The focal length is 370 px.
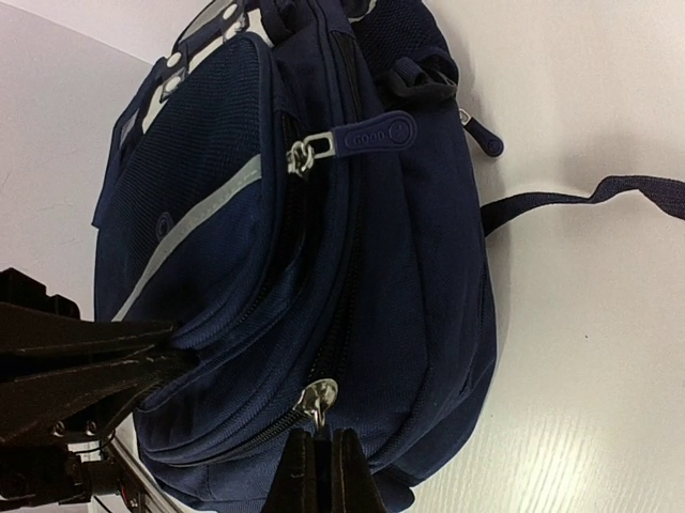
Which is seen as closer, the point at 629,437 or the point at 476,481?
the point at 629,437

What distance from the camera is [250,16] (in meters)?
0.174

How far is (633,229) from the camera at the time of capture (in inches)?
6.43

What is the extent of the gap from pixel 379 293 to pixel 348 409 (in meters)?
0.039

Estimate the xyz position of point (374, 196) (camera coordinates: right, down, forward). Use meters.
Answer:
(0.013, -0.021, 0.123)

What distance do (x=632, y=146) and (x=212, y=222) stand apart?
0.768 ft

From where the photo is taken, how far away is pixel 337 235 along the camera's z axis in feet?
0.363

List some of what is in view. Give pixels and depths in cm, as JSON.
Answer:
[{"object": "silver zipper slider", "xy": [320, 398], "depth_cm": 9.8}]

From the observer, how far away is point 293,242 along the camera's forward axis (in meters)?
0.110

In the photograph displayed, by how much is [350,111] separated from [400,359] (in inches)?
3.53

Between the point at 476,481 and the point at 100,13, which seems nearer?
the point at 476,481

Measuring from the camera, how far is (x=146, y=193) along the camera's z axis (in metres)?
0.168

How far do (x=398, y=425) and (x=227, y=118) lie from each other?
130mm

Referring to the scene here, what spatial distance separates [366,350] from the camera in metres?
0.115

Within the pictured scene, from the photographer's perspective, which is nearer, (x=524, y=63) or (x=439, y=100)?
(x=439, y=100)

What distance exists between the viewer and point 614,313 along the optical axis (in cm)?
16.4

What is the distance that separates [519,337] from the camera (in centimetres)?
19.8

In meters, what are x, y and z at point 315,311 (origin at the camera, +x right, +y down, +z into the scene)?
(-0.006, 0.016, 0.107)
